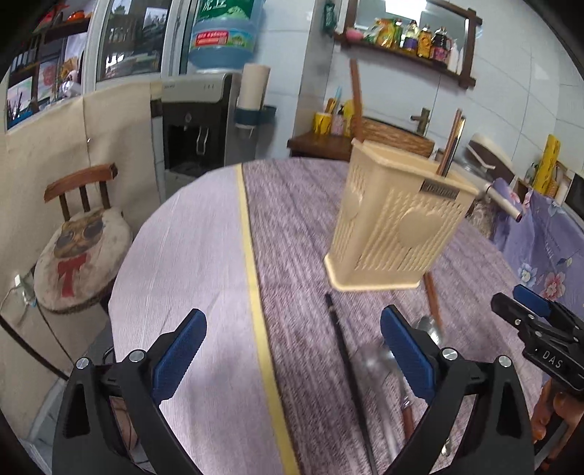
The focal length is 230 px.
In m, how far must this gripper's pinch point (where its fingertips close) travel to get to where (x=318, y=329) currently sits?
0.094

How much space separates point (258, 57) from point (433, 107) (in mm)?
898

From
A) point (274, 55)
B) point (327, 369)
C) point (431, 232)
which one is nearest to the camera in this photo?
point (327, 369)

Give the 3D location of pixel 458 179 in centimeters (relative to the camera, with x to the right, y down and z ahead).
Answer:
(19.8, -7.9, 20.5)

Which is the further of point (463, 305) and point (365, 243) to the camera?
point (463, 305)

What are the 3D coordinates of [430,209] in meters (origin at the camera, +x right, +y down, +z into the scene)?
(0.133, -0.034, 0.185)

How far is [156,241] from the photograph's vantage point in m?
0.264

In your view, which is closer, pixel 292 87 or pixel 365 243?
pixel 365 243

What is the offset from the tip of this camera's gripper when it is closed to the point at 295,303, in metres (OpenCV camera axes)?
(0.003, 0.026, 0.099)

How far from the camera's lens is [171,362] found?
2.72 inches

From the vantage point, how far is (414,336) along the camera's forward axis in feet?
0.259

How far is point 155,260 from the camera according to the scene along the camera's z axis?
23.9 centimetres

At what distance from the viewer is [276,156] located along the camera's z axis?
3.065 ft

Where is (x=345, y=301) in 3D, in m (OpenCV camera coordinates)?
(0.059, 0.062, 0.240)

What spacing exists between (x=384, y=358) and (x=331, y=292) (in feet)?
0.316

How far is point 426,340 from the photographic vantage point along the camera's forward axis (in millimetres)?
75

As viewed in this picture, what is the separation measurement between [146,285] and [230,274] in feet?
0.331

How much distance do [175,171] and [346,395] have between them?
963 mm

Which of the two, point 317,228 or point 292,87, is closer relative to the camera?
point 317,228

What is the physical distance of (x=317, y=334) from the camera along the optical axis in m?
0.203

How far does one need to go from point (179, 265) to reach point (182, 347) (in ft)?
0.604

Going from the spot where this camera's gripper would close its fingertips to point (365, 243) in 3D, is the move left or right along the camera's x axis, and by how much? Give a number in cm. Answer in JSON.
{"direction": "right", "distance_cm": 6.9}

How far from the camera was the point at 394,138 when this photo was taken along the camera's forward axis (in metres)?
0.686

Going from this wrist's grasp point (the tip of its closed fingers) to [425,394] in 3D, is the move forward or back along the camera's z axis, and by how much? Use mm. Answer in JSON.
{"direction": "back", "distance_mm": 74}

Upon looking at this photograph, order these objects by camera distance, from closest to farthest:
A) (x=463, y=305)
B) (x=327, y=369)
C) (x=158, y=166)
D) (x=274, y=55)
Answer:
(x=327, y=369) < (x=463, y=305) < (x=274, y=55) < (x=158, y=166)

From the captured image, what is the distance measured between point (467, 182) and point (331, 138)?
0.865 meters

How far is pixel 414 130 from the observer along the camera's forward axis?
951mm
